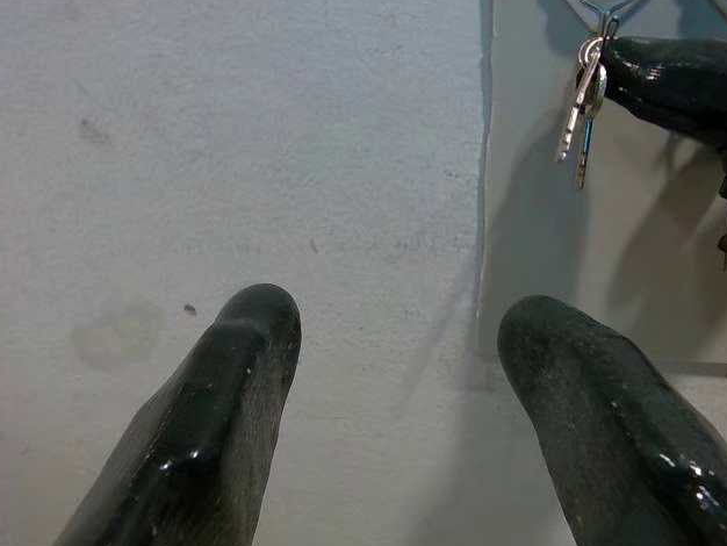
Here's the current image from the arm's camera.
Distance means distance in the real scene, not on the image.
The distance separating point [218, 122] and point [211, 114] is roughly 0.006 m.
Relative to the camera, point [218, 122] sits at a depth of 0.279 m.
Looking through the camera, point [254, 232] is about 0.298 m away.
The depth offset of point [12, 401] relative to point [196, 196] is 0.081 m.
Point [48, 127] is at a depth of 0.298 m.
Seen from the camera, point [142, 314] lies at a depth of 0.333 m.
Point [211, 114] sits 0.278 m from the camera.
